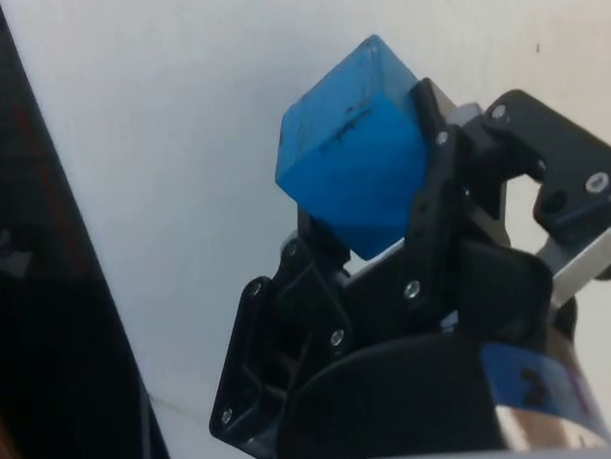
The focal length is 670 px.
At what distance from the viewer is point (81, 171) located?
17.56 inches

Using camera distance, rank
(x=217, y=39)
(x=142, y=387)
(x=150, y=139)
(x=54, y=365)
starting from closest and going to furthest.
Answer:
(x=217, y=39) → (x=150, y=139) → (x=142, y=387) → (x=54, y=365)

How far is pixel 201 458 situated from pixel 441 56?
0.428 m

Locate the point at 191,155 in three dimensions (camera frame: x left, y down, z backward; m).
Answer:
(0.072, -0.047, -0.425)

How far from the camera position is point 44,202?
1527 mm

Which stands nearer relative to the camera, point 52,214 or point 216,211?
point 216,211

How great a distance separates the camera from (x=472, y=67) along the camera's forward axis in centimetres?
36.6

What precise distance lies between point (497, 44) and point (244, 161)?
0.163 meters

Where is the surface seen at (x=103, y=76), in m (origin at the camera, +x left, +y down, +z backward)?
(0.120, -0.091, -0.403)

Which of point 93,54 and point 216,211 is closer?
point 93,54

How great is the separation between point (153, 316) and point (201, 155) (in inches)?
6.07

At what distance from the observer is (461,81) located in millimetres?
371

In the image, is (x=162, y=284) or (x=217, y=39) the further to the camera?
(x=162, y=284)

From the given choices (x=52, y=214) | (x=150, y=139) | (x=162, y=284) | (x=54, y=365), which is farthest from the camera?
(x=54, y=365)

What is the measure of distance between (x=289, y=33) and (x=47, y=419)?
169.5cm

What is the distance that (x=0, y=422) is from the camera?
69.8 centimetres

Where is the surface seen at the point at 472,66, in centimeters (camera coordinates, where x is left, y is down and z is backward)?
(-9.0, -8.7, -36.6)

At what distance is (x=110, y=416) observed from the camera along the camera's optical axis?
68.74 inches

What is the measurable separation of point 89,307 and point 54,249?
0.585 ft

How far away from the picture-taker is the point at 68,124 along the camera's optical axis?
427 millimetres

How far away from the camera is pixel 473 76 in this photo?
1.210 feet

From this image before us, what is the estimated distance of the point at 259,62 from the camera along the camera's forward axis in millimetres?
382

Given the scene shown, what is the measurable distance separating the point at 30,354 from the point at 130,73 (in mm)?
1553
